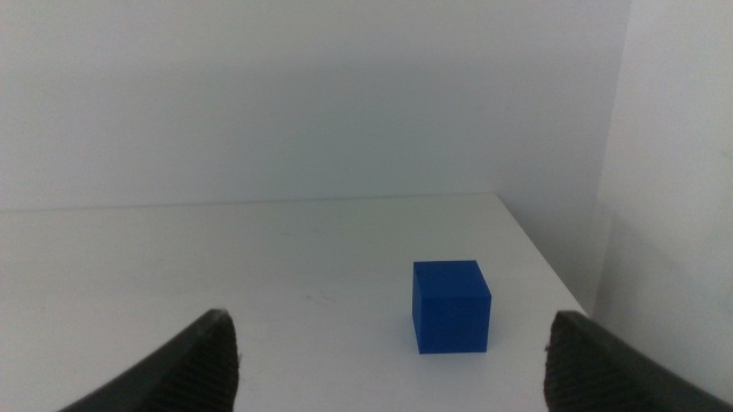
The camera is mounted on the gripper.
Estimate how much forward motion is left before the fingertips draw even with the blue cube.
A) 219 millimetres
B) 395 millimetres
A
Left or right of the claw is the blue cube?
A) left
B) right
B
